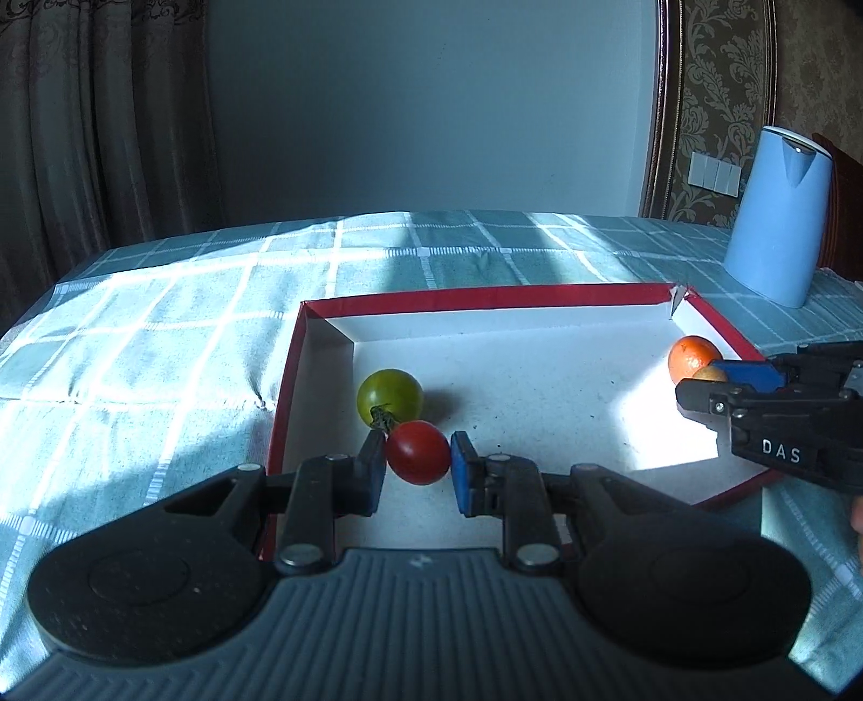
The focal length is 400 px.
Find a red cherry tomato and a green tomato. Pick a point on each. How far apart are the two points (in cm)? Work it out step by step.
Red cherry tomato: pixel (418, 452), depth ~ 13.7 cm
Green tomato: pixel (389, 393), depth ~ 19.6 cm
Offset across the image ~ 2.0 cm
Depth offset = 19.6 - 13.7 = 5.9 cm
Total distance = sqrt(offset across the image**2 + depth offset**2) = sqrt(2.0**2 + 5.9**2) = 6.2 cm
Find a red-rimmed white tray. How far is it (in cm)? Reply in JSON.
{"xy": [485, 295], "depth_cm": 28.2}
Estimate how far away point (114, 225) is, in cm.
69.4
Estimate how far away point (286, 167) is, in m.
1.03
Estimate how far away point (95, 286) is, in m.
0.36
